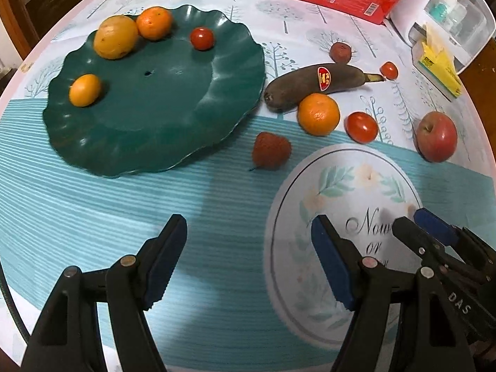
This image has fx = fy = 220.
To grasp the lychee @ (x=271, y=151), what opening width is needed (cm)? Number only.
3
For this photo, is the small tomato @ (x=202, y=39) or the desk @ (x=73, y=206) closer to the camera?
desk
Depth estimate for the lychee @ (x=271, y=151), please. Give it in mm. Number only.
160
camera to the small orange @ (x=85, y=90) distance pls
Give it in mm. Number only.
155
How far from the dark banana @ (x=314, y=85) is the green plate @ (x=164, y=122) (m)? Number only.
0.14
